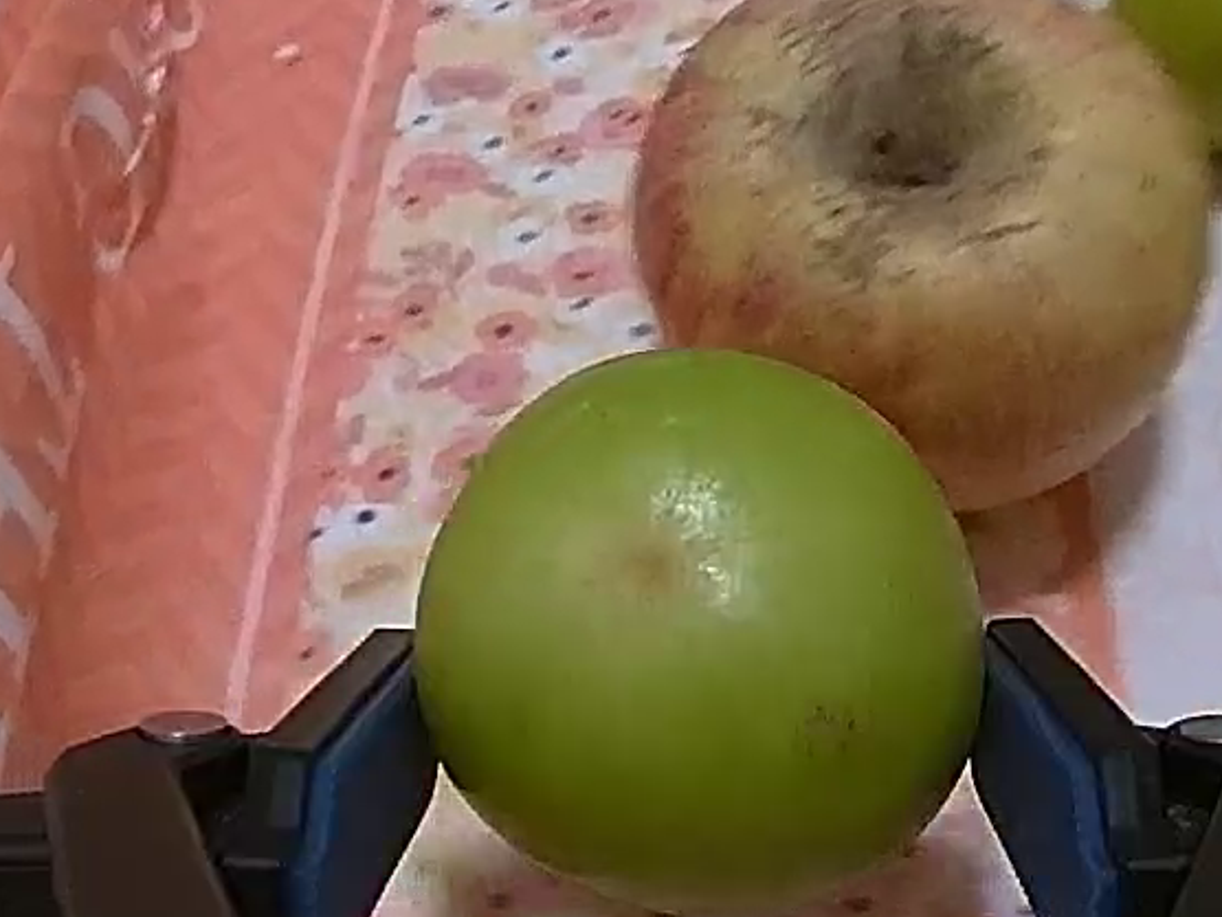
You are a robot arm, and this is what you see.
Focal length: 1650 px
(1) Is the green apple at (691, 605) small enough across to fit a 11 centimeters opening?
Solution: yes
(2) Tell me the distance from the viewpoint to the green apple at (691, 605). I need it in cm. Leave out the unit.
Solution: 12.5
